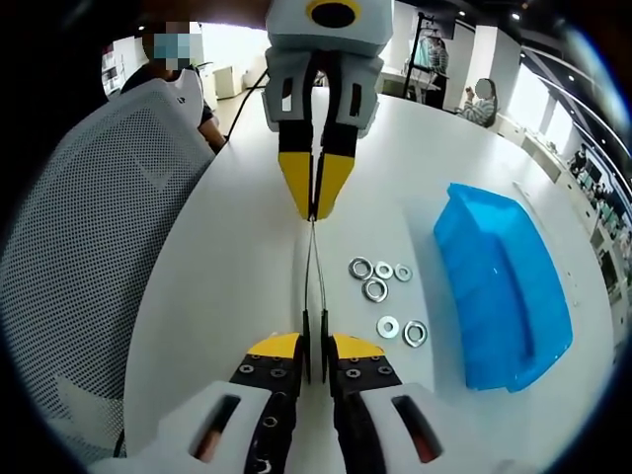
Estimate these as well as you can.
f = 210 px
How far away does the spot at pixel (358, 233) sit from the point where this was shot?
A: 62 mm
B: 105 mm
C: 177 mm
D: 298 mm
C

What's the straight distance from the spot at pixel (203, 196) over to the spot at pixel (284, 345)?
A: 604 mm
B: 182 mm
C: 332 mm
B

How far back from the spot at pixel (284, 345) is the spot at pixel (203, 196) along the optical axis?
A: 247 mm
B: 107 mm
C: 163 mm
B

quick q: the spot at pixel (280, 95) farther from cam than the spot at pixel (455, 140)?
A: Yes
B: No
B

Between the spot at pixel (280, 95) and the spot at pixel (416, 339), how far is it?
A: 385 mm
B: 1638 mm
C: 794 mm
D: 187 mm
D

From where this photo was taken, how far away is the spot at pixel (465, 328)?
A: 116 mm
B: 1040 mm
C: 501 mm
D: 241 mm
A

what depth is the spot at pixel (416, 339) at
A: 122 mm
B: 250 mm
A

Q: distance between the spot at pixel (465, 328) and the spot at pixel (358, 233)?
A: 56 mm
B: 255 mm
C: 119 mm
C

